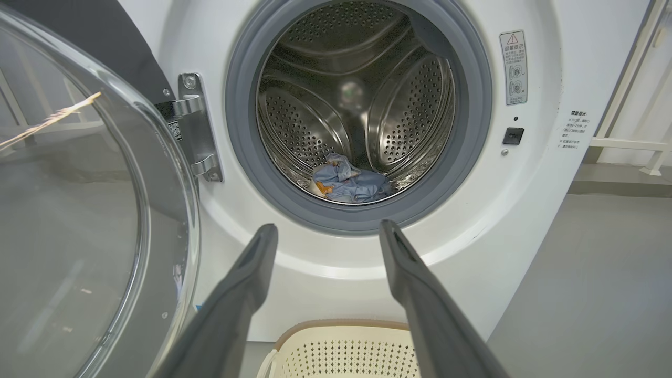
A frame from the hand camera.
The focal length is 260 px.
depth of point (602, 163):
47.8 inches
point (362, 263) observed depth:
16.3 inches
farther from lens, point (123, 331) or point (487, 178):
point (487, 178)
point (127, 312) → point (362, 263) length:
11.8 inches
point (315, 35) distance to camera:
20.2 inches
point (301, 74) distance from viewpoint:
22.1 inches
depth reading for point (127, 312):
8.6 inches
